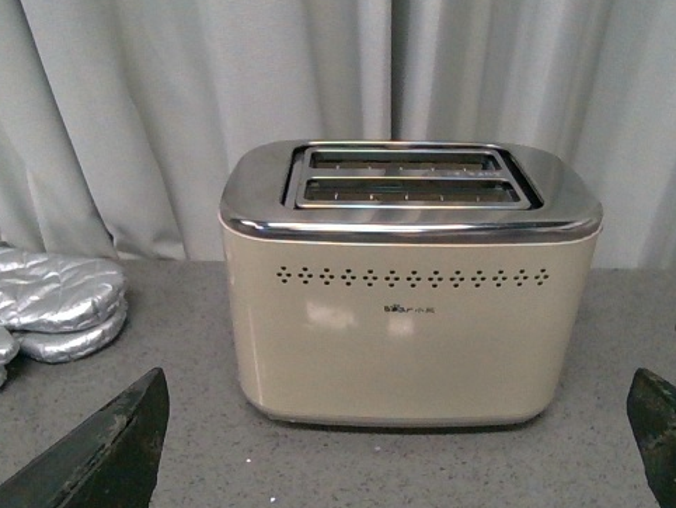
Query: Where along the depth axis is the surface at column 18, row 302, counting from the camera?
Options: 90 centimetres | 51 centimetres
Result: 51 centimetres
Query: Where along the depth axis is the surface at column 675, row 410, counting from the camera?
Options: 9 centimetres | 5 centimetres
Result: 9 centimetres
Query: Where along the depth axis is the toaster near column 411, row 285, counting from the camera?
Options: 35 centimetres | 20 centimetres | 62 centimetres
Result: 35 centimetres
